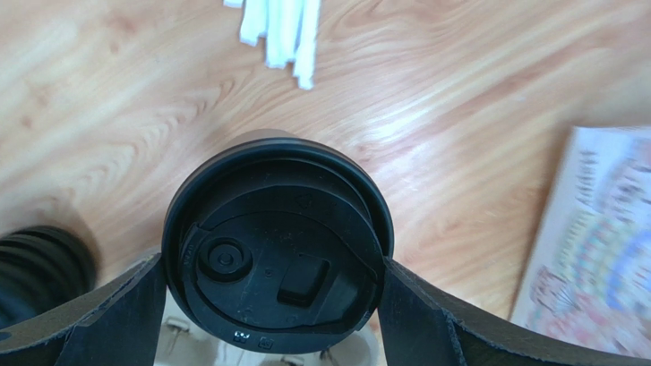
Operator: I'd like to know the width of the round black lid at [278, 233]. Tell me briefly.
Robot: The round black lid at [278, 233] measures 7.9 centimeters across.
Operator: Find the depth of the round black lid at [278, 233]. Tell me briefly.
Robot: The round black lid at [278, 233] is at a depth of 13.1 centimeters.
